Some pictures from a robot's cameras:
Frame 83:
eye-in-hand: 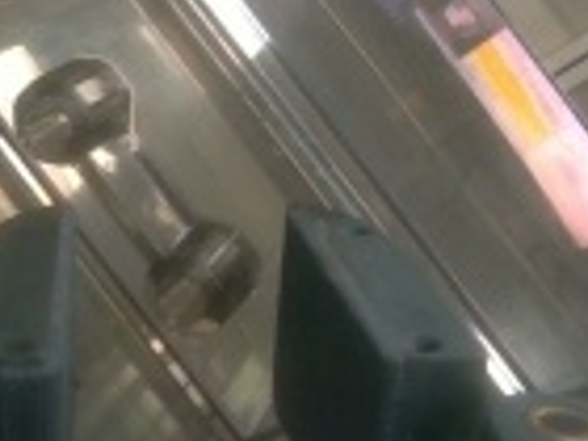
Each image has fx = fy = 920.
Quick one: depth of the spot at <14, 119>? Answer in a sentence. The camera is 4.3 inches from the spot at <14, 119>.
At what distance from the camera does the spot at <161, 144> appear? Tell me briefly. 3.8 inches or so.
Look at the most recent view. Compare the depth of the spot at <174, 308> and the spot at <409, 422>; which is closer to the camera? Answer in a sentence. The spot at <409, 422> is closer to the camera.
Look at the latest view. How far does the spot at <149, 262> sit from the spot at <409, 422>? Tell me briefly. Roughly 1.4 inches.
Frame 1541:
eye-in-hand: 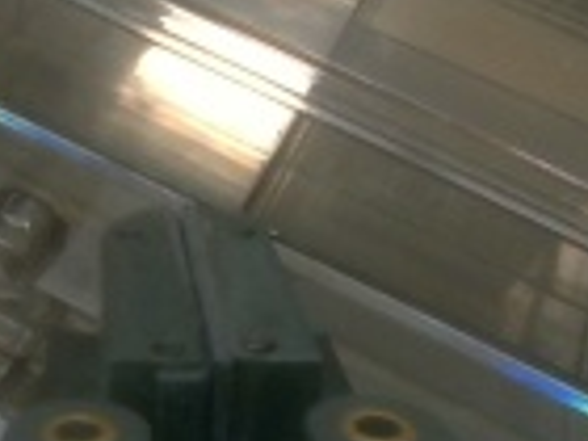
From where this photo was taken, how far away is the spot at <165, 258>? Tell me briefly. Maybe 3.7 inches.
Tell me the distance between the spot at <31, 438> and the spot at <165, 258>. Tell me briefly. Estimated: 1.2 inches.
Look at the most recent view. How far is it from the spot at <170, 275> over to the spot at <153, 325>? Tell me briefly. Roughly 0.4 inches.
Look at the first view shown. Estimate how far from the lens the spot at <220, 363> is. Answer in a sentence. I'd estimate 4.5 inches.
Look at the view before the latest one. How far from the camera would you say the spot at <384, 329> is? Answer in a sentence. It's 3.1 inches away.
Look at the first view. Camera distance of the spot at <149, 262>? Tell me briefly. Close to 3.9 inches.
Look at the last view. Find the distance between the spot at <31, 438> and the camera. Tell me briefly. 2.6 inches from the camera.
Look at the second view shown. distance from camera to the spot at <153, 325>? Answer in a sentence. The spot at <153, 325> sits about 3.2 inches away.
